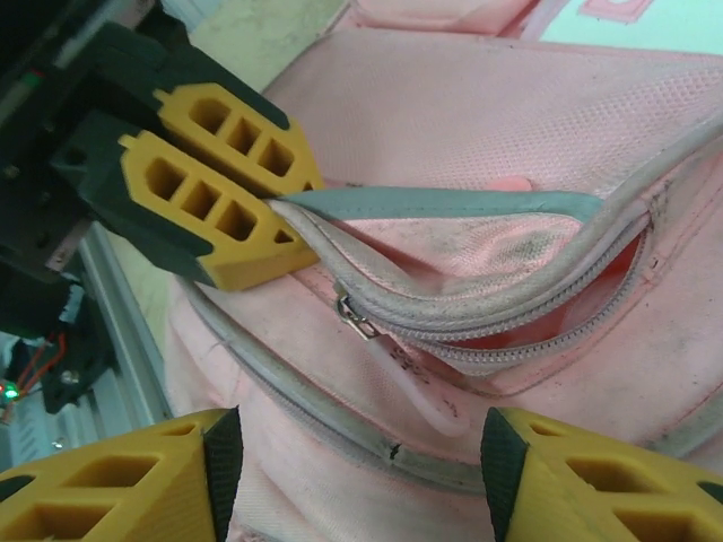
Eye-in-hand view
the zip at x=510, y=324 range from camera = 9.9 cm
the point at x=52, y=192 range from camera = 12.1 cm
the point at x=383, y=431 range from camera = 12.0 cm
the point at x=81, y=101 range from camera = 12.3 cm
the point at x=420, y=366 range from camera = 12.0 cm
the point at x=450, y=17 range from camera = 23.3 cm
